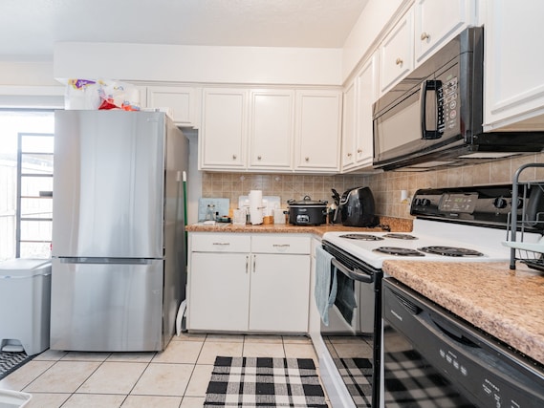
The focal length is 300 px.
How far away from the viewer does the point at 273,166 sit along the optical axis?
2.62 metres

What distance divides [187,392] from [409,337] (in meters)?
1.39

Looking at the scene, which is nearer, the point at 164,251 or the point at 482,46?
the point at 482,46

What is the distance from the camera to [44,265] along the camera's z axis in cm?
205

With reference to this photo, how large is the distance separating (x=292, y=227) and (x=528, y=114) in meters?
1.67

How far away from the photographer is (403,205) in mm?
2199

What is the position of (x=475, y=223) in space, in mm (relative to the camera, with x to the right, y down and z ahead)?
(935, 88, 1409)

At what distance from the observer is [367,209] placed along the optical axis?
89.9 inches

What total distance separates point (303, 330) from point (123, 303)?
1344 mm

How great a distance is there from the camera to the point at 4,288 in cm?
193

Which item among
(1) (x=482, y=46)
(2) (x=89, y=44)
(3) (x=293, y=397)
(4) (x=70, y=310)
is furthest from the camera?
(2) (x=89, y=44)

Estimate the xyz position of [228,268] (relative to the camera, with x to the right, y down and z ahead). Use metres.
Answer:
(-0.34, 0.51, 2.31)

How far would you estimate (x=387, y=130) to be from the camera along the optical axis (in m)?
1.66

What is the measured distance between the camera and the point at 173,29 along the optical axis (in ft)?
7.51

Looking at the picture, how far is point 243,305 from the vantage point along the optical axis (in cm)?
232

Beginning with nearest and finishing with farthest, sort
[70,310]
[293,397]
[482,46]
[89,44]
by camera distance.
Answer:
[482,46], [293,397], [70,310], [89,44]

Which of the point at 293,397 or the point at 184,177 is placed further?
the point at 184,177

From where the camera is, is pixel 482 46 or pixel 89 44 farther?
pixel 89 44

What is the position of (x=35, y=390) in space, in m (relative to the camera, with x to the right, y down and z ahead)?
(-1.34, 1.06, 1.63)

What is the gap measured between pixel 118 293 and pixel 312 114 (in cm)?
208

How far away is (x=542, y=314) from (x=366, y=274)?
1.86ft

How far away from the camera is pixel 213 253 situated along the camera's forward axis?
230 cm

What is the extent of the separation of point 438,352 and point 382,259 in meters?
0.40
